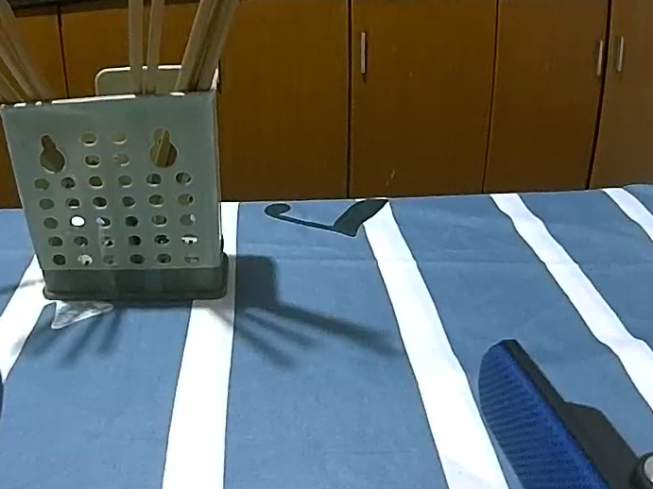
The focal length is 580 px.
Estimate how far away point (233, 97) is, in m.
1.56
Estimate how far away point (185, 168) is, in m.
0.35
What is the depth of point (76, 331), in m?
0.36
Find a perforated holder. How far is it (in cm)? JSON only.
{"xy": [116, 173], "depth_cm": 35.5}
